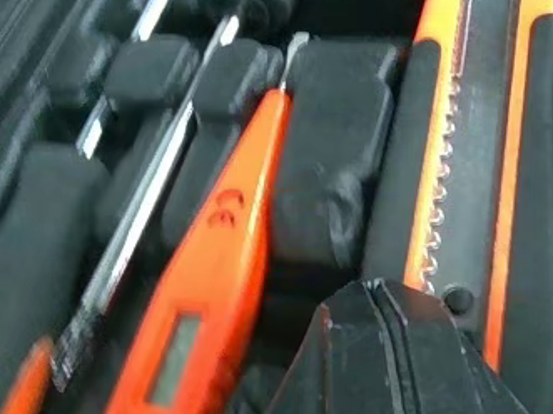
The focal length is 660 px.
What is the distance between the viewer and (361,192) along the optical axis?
4.60 inches

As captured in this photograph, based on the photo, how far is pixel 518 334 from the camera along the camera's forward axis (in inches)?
3.83

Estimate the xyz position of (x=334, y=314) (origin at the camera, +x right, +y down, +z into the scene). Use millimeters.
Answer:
(8, 14, 85)

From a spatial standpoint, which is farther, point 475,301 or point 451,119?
point 451,119

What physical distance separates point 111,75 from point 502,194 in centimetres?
8.5

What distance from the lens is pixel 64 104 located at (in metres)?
0.15

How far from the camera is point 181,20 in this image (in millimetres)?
166

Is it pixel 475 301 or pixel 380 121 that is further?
pixel 380 121

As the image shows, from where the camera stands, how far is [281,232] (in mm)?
117

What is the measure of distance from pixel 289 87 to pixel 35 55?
58mm

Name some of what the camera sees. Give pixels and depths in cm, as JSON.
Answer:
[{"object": "orange-and-black utility knife", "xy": [488, 169], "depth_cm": 11.5}]

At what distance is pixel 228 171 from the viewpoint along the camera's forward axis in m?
0.13

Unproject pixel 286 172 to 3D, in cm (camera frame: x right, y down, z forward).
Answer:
(0.2, -0.6, 12.2)

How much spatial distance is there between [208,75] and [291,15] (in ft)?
0.10

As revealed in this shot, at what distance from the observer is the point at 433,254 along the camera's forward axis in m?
0.11

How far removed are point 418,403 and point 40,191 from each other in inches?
3.66

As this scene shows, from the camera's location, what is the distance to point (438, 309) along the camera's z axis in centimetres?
8.6
